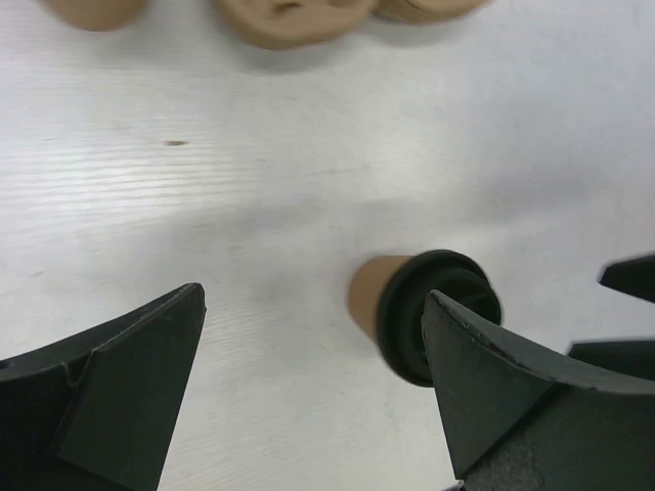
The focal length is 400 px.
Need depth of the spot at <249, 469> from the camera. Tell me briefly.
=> 32.0 cm.
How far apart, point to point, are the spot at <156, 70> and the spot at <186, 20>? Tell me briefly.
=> Around 4.1 cm, point to point.
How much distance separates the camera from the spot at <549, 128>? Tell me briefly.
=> I'd say 39.0 cm.
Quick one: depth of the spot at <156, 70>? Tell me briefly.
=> I'd say 27.0 cm.
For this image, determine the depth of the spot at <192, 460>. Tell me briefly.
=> I'd estimate 30.4 cm.
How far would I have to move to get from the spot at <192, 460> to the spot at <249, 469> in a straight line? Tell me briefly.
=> approx 4.5 cm
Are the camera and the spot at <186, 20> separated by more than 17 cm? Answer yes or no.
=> Yes.
